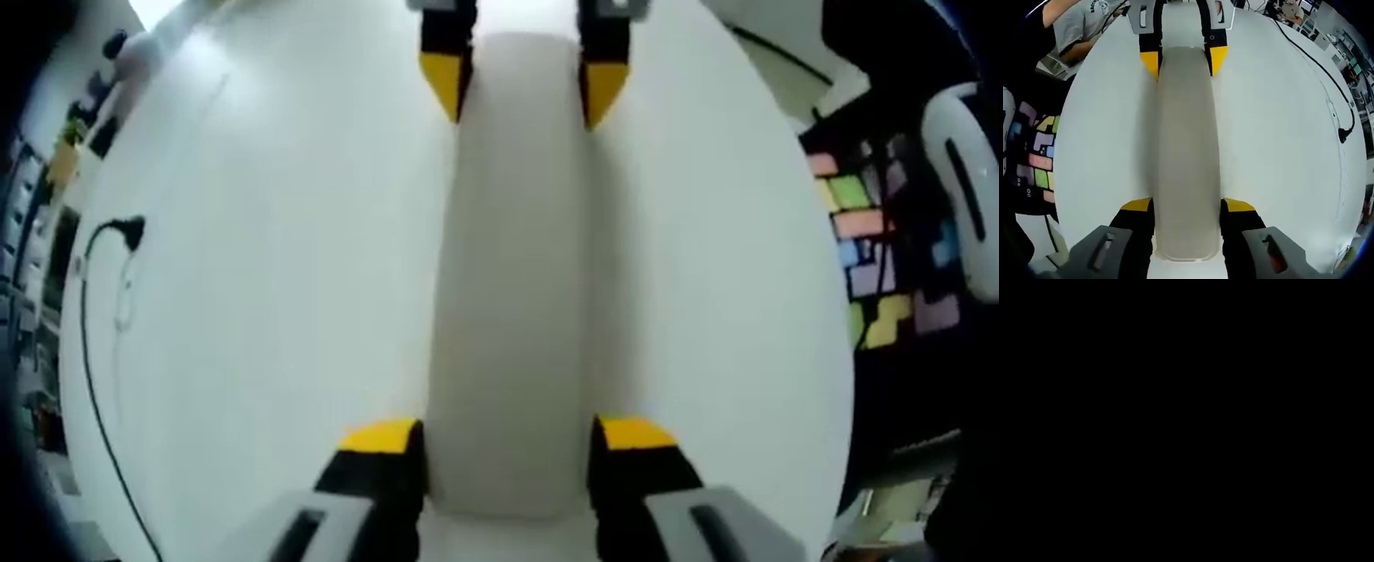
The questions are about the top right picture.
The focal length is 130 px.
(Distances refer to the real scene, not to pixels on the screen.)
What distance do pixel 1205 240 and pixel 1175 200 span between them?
40mm

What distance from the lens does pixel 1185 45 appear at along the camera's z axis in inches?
6.95

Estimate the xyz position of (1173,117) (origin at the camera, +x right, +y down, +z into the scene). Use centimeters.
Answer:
(-1.3, -1.8, 10.7)

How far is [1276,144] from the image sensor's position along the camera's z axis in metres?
0.13

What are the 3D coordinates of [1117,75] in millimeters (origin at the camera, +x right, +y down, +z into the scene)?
(-111, -100, 162)

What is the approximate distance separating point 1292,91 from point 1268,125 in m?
0.10

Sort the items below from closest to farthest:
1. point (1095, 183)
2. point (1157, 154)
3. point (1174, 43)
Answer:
point (1157, 154) → point (1095, 183) → point (1174, 43)

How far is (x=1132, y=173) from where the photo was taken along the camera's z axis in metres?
0.13

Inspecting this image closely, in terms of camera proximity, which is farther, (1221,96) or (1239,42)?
(1239,42)

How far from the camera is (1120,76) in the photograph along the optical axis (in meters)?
0.16

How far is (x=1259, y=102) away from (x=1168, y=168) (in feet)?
0.46

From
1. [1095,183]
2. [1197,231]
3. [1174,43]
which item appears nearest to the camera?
[1197,231]

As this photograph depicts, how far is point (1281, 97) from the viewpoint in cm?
15.2

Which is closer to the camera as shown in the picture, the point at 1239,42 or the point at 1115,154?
the point at 1115,154

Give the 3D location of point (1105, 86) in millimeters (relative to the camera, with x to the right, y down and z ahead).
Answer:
(-128, -83, 158)

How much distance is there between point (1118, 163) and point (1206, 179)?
0.326 feet

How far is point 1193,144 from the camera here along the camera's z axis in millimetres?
102

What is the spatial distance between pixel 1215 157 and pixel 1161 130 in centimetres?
4.8

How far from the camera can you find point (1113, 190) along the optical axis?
4.77 inches

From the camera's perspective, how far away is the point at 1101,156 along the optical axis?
131mm

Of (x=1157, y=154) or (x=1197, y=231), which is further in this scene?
(x=1157, y=154)

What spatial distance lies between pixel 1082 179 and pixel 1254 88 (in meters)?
0.27

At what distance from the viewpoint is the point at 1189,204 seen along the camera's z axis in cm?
8.6
